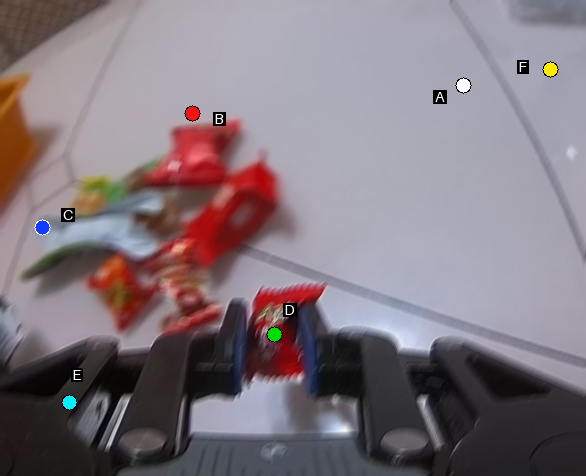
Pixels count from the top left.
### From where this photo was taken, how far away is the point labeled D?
Roughly 132 mm.

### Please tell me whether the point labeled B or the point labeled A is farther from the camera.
The point labeled B.

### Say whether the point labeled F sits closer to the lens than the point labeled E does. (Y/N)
N.

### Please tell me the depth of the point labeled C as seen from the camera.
Roughly 280 mm.

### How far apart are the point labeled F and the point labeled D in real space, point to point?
Roughly 293 mm.

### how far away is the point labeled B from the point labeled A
Roughly 211 mm.

